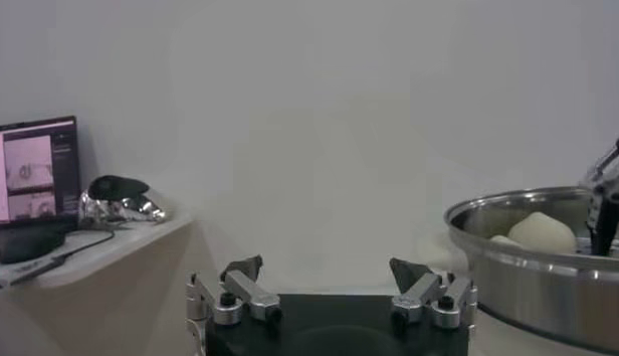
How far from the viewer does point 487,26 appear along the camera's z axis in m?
0.63

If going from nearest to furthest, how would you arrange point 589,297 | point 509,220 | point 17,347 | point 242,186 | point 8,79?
point 589,297, point 509,220, point 242,186, point 8,79, point 17,347

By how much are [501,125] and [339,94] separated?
1.085ft

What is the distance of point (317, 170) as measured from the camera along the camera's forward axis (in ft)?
2.32

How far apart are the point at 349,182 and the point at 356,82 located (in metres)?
0.20

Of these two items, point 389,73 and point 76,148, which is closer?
point 389,73

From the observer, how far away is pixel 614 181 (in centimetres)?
27.5

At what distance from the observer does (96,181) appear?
700mm

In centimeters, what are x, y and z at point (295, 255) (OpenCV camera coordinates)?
(-3.0, 17.3, 73.5)

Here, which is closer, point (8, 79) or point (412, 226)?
point (412, 226)

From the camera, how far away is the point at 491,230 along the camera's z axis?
0.45m

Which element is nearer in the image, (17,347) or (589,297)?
(589,297)

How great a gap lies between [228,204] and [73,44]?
1.668 ft

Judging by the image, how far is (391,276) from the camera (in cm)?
70.8

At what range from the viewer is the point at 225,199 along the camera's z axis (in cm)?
74.4

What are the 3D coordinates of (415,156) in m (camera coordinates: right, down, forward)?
(0.218, -0.044, 0.677)

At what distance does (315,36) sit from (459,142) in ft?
1.20

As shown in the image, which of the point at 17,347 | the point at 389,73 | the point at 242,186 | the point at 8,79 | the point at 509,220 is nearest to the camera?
the point at 509,220

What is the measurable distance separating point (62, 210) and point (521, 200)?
0.91 meters

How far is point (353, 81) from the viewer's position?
679 millimetres

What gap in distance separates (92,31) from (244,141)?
42.7 centimetres

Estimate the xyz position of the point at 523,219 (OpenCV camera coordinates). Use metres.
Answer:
(0.294, 0.057, 0.446)

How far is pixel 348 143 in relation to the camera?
69.3cm
